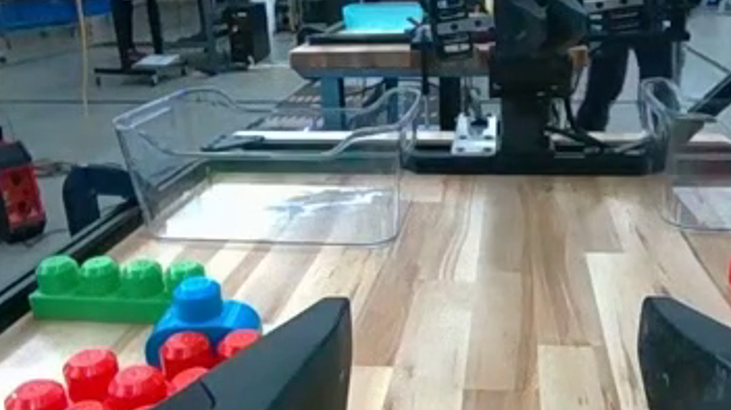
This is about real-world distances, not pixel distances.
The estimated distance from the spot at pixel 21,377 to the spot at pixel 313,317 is 0.40m.
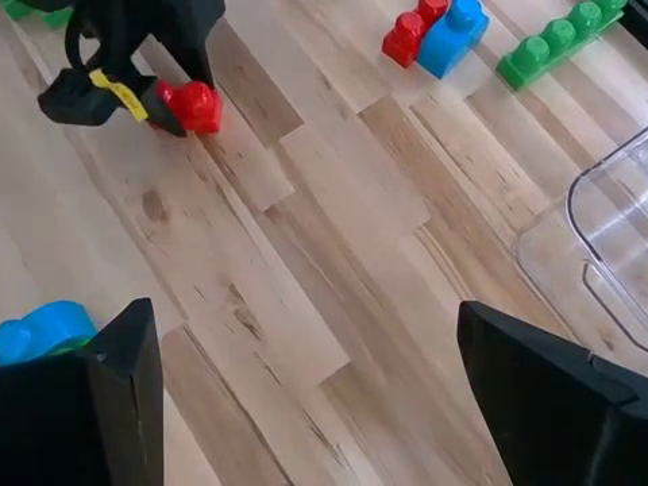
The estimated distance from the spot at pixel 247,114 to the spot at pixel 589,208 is 0.32m.
